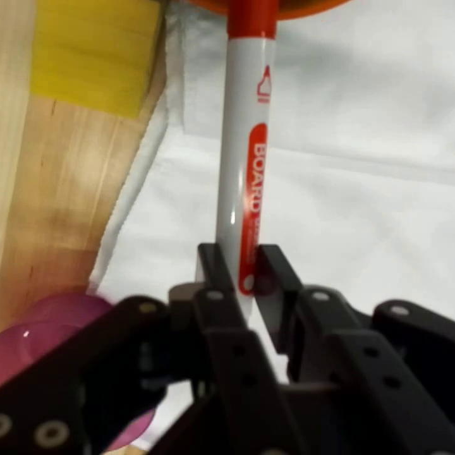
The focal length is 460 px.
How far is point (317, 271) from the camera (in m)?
0.292
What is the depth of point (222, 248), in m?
0.160
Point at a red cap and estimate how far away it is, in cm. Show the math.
Location: (252, 19)
Endpoints: (228, 19), (277, 19)
Size in pixels = 277 - 228 = 49 px
True size ≈ 1.5 cm
Distance from the camera = focal length * true size / size in pixels = 460 * 1.5 / 49 = 14.1 cm
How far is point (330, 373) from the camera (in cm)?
9.9
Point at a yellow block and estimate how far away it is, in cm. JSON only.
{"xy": [96, 53], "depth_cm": 20.0}
